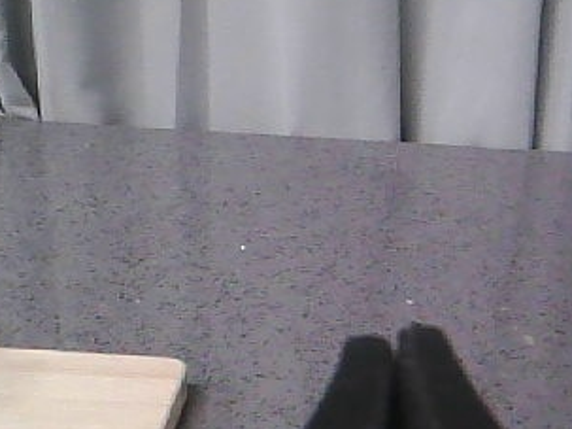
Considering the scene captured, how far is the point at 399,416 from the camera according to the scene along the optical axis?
3.76 inches

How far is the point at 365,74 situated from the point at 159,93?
0.174 metres

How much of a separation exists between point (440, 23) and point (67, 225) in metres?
0.322

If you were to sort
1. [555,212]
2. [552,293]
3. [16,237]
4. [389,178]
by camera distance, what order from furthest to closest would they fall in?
[389,178], [555,212], [16,237], [552,293]

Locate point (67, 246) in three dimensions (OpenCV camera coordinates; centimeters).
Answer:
(-13.3, 1.9, 59.7)

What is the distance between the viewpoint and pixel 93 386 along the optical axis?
44.3cm

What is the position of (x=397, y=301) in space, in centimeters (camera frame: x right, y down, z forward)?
(6.5, 5.1, 54.2)

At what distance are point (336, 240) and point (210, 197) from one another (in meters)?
0.106

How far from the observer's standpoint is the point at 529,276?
1.859 ft

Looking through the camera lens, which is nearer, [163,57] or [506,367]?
[506,367]

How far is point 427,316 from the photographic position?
52.7 cm

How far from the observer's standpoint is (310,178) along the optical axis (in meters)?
0.693

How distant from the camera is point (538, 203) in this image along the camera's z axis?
0.660 meters

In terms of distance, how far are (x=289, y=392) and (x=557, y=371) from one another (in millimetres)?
141

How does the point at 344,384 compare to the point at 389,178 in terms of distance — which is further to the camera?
the point at 389,178

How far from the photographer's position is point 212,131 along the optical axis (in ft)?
2.608

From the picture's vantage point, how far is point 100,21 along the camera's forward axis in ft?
2.473

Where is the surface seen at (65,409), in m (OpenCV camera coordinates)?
(-0.095, 0.084, 0.430)

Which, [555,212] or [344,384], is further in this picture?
[555,212]

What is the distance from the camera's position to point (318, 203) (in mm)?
655

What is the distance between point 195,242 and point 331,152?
177 mm

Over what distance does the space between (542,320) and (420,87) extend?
285 millimetres

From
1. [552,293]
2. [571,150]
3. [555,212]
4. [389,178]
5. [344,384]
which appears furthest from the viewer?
[571,150]
